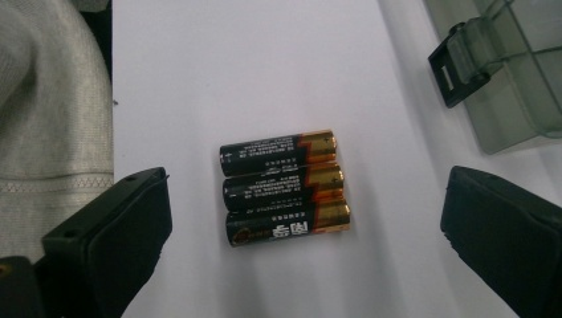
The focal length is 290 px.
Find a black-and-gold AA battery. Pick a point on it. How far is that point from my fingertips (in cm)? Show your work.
Where the fingertips would meet: pixel (303, 175), depth ≈ 11.2 cm
Black-and-gold AA battery: pixel (289, 151), depth ≈ 11.9 cm
Forward = object depth - fingertip depth = 11.9 - 11.2 = 0.7 cm
Right of the fingertips ≈ -0.5 cm
Down from the fingertips ≈ -1.0 cm
Straight-line distance = √(forward² + right² + down²) = √(0.7² + (-0.5)² + (-1.0)²) = 1.3 cm
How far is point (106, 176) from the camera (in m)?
0.171
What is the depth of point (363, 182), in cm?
12.9
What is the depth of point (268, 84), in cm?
14.4
